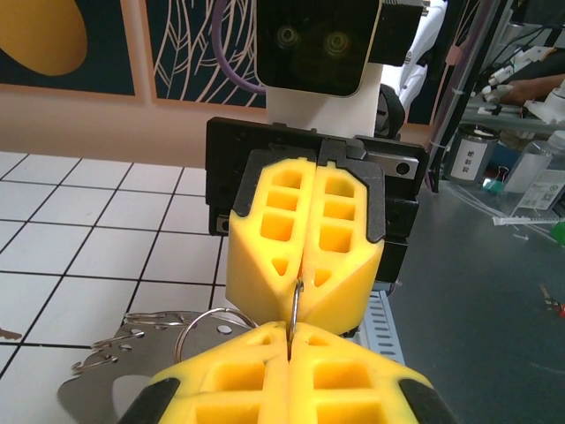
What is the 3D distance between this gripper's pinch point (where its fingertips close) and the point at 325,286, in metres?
0.018

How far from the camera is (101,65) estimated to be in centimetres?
64.3

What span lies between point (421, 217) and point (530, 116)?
2.588 feet

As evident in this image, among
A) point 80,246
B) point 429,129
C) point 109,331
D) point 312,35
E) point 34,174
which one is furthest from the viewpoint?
point 429,129

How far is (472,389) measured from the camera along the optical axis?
395 millimetres

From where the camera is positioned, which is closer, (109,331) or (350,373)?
(350,373)

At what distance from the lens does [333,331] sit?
0.106m

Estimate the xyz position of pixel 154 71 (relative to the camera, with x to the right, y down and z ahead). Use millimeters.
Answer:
(-237, -266, 650)

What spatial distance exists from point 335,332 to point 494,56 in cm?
68.4

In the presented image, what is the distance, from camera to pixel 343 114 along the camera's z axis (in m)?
0.162

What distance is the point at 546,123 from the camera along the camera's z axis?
3.444 feet

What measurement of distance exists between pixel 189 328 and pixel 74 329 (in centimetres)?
13.3

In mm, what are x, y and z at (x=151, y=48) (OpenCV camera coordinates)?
(-233, -298, 624)

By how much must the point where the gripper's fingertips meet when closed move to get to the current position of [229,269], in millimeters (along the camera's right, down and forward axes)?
(-18, -16, 21)

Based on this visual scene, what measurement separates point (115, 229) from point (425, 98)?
2.010 feet

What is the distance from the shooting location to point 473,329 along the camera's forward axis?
459mm

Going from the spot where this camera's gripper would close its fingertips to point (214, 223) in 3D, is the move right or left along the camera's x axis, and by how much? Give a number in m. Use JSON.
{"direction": "left", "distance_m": 0.037}

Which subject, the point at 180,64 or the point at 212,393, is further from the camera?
the point at 180,64

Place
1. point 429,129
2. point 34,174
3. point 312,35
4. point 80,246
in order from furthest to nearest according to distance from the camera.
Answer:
1. point 429,129
2. point 34,174
3. point 80,246
4. point 312,35

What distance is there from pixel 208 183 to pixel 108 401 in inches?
12.04

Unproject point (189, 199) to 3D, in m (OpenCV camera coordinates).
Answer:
(-0.162, -0.026, 0.618)

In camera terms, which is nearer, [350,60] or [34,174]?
[350,60]

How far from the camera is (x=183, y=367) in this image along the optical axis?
6.9cm

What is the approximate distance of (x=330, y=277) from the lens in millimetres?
99

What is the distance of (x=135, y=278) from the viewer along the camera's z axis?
1.542ft

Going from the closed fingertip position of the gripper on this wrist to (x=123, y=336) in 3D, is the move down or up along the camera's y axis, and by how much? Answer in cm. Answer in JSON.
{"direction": "down", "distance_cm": 10.7}

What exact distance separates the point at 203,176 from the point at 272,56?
563 mm
